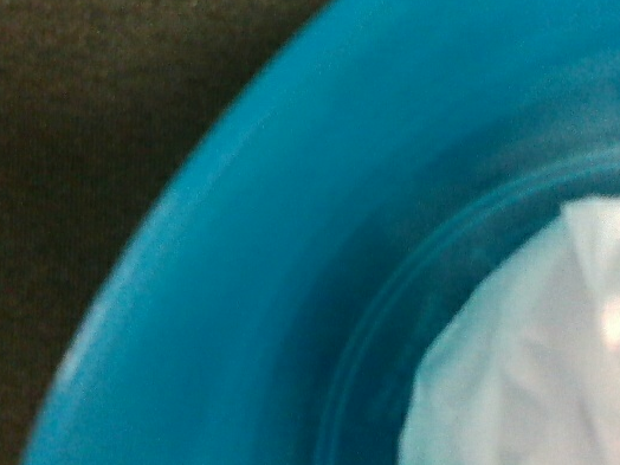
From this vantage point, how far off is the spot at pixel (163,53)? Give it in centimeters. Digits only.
8.5

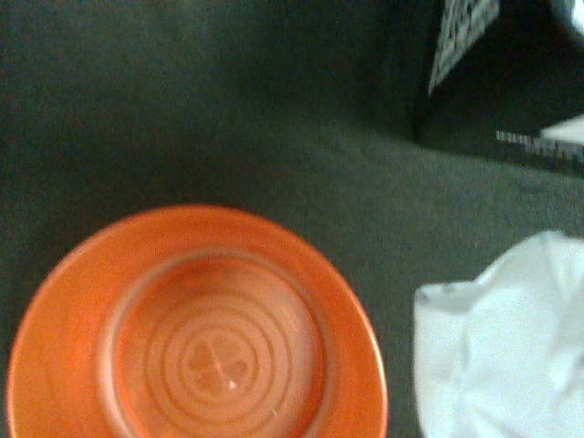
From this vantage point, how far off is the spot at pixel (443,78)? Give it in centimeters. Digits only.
17.4

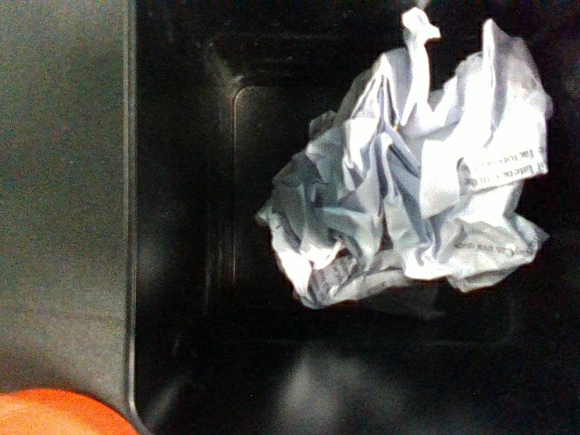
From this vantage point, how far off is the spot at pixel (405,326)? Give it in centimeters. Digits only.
20.3

